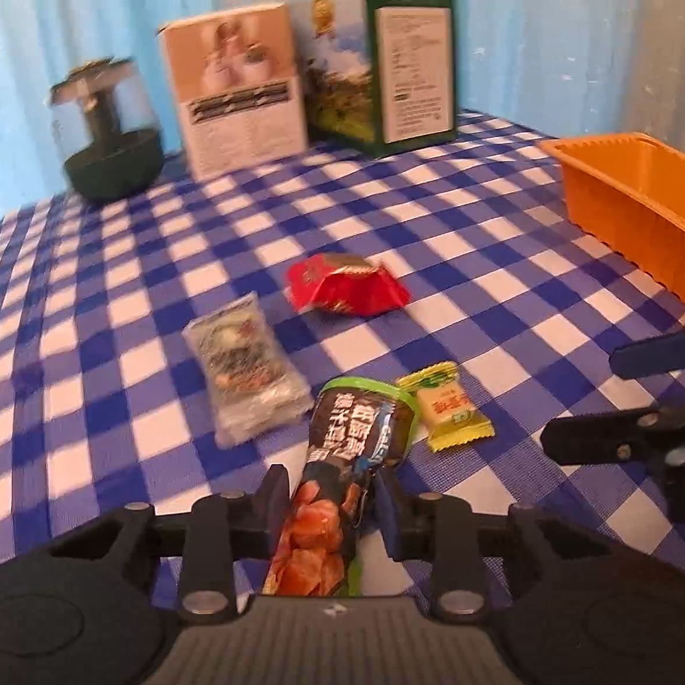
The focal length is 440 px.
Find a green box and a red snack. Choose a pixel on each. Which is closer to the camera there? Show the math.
Green box: pixel (375, 62), depth ≈ 34.6 cm
Red snack: pixel (346, 284), depth ≈ 23.7 cm
Compare the depths: 23.7 < 34.6
Closer: red snack
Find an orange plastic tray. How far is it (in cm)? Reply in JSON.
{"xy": [659, 207], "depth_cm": 21.7}
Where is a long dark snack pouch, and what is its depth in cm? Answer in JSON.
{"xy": [363, 421], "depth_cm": 16.6}
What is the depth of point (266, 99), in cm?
39.9
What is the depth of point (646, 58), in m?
0.666
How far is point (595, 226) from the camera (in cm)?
29.5
